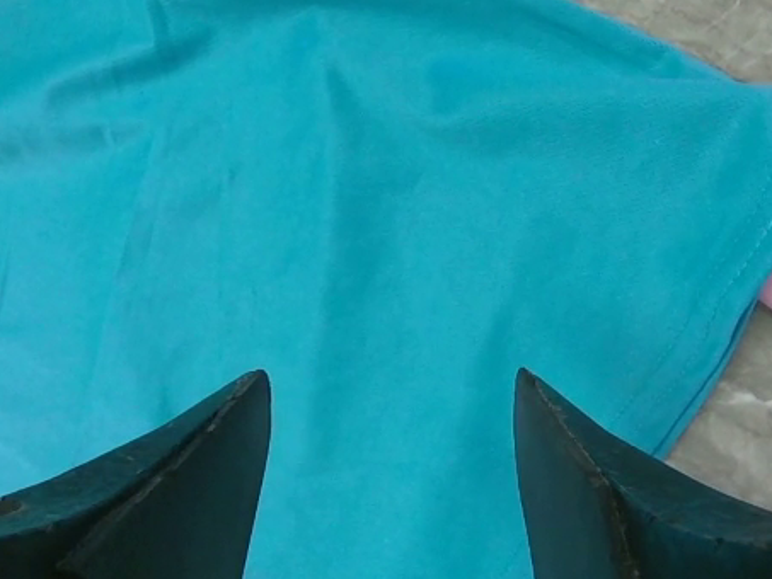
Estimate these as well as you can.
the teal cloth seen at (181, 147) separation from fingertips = 18.9cm
